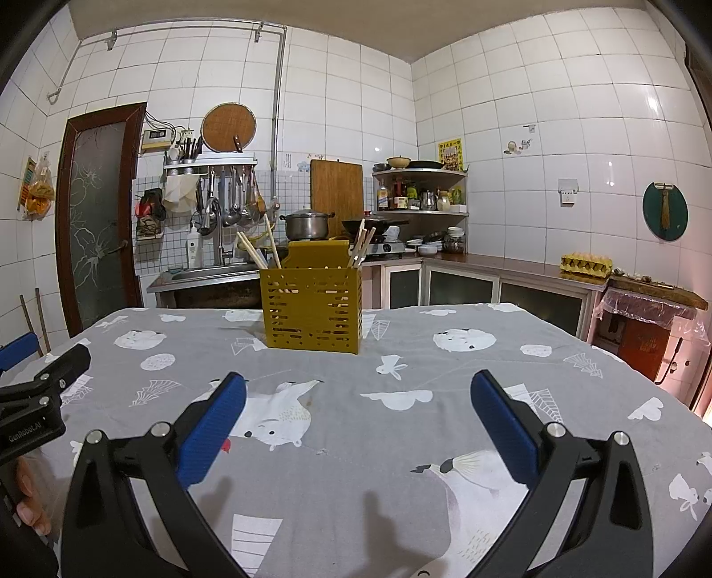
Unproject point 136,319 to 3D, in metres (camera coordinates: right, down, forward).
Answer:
(-0.522, 0.066, 0.492)

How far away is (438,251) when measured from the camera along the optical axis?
80.12 inches

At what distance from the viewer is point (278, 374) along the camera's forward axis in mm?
342

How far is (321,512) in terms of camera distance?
145 millimetres

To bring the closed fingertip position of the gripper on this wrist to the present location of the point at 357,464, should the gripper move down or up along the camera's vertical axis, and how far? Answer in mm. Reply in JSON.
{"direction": "down", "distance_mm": 106}

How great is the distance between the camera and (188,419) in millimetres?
68

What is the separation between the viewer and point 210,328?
481 millimetres

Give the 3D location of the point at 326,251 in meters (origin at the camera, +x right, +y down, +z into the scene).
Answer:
(-0.052, -0.068, 0.461)

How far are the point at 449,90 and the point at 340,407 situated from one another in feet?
8.399

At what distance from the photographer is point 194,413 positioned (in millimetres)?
72

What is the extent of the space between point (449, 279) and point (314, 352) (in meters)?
1.308

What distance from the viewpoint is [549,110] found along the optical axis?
1.182 metres

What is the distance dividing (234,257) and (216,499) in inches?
61.37

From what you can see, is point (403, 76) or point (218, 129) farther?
point (403, 76)

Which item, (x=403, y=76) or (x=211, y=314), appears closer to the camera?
(x=211, y=314)

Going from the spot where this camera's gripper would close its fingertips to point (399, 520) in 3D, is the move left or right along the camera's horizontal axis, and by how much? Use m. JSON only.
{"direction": "right", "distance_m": 0.028}

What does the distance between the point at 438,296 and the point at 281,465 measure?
5.188ft

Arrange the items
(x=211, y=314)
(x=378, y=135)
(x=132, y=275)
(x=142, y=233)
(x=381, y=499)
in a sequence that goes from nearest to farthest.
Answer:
(x=381, y=499) < (x=211, y=314) < (x=142, y=233) < (x=132, y=275) < (x=378, y=135)

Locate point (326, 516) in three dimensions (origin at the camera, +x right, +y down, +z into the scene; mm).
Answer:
(-21, 156, 142)

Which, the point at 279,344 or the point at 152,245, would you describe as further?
the point at 152,245

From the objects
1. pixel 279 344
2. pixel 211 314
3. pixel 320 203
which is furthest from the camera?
pixel 320 203

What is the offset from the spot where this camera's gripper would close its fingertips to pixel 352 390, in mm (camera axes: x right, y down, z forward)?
(-7, 79, 178)

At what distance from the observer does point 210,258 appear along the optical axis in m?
1.497

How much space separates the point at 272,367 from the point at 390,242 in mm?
1473

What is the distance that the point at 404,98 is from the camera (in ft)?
6.873

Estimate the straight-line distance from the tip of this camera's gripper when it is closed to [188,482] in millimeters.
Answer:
93

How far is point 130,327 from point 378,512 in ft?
1.962
